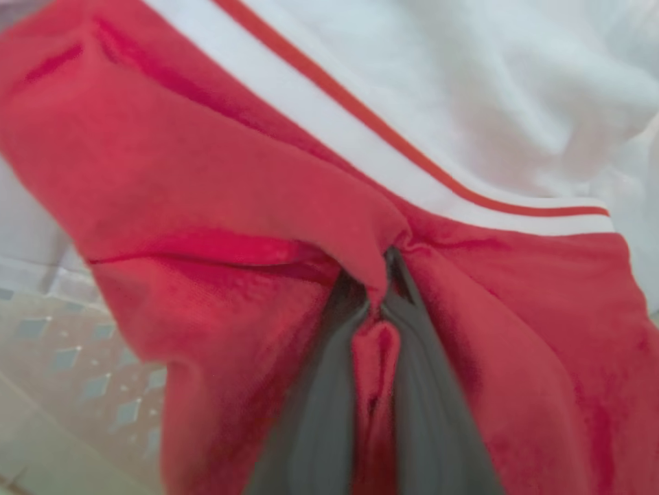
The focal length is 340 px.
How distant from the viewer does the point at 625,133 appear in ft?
0.328

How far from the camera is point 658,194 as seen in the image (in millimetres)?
107

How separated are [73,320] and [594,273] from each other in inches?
6.85

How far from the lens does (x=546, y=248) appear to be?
0.104 m

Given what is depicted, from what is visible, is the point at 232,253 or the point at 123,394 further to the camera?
the point at 123,394

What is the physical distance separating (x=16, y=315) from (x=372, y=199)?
10.8 cm

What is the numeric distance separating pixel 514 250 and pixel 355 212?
0.184ft

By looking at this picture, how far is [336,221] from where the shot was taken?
3.53 inches

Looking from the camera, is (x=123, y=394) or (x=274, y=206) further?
(x=123, y=394)

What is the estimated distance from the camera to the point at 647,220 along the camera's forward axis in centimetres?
11.0

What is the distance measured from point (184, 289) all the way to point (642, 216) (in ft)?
0.512

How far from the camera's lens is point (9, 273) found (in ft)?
0.327

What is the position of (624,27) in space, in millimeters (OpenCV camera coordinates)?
(99, -74, 95)

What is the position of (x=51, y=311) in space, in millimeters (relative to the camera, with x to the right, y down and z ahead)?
(-86, 20, 110)

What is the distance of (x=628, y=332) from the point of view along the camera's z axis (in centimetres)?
10.0

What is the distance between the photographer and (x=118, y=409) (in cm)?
11.1

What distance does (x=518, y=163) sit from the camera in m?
0.105

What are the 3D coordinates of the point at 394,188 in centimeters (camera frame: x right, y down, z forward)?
(2.0, -1.9, 10.2)

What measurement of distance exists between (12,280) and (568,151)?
176 mm

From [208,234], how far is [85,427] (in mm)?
69
